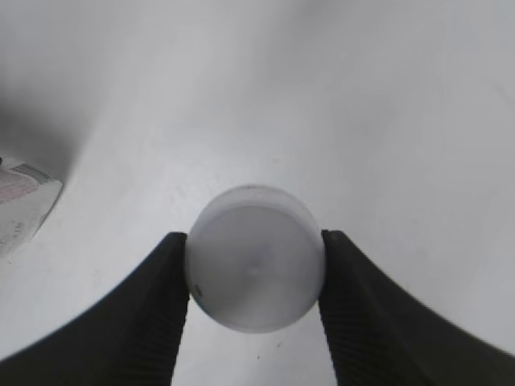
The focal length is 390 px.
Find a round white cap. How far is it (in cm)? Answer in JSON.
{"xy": [255, 257], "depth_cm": 10.6}
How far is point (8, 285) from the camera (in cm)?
28.1
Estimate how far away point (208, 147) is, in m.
0.272
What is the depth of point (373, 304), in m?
0.080
